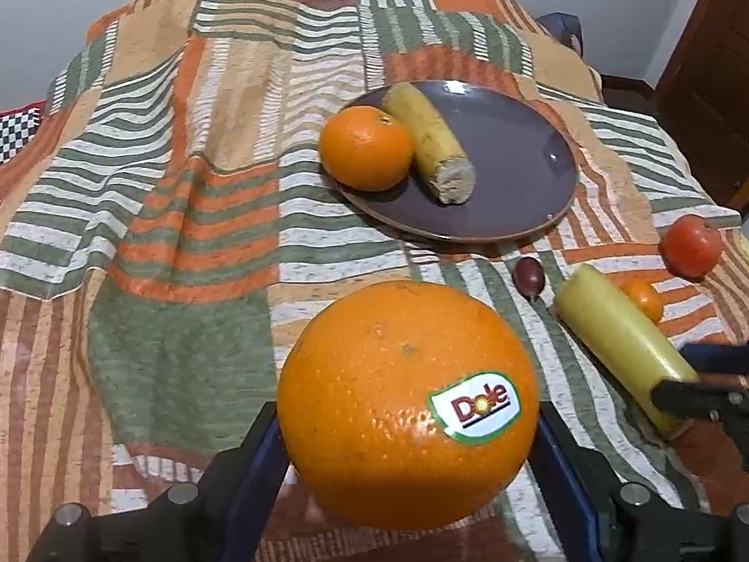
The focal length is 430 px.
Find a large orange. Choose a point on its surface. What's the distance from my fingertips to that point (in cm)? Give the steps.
Where the fingertips would meet: at (410, 410), depth ≈ 13.1 cm
Large orange: at (408, 391), depth ≈ 8.5 cm
Forward = object depth - fingertip depth = 8.5 - 13.1 = -4.6 cm
Right of the fingertips ≈ 0.0 cm
Down from the fingertips ≈ -1.6 cm
Straight-line distance = √(forward² + right² + down²) = √((-4.6)² + 0.0² + (-1.6)²) = 4.9 cm
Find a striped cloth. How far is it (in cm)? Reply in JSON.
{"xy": [108, 313], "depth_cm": 18.2}
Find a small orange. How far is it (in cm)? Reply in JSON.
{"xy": [365, 148], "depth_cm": 24.8}
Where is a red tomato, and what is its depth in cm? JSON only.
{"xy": [691, 245], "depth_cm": 26.8}
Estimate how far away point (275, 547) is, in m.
0.148
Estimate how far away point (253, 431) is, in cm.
9.4
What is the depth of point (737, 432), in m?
0.131
